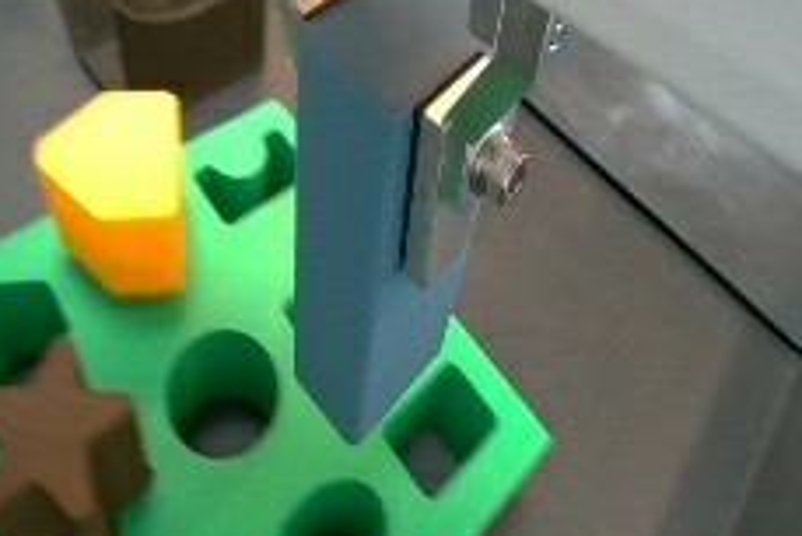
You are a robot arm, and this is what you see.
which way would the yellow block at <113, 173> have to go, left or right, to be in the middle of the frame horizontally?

right

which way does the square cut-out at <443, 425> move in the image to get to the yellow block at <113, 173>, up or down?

up

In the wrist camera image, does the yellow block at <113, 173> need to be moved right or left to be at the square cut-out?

right

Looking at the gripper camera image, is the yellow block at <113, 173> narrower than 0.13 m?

yep

